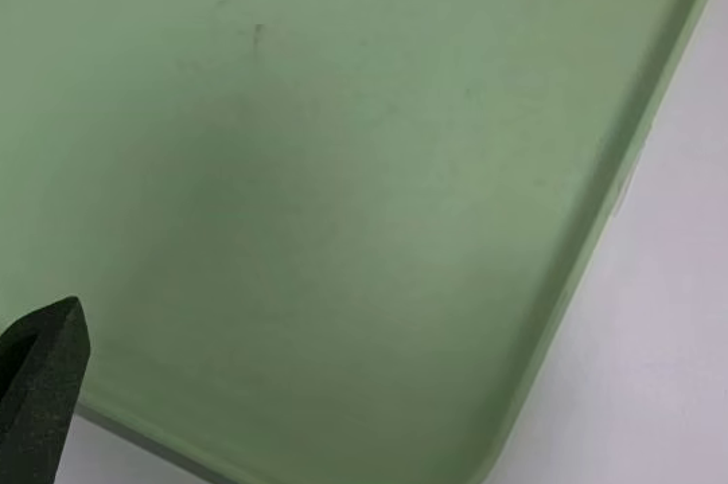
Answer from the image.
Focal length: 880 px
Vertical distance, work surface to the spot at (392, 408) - 0.00 m
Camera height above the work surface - 0.22 m
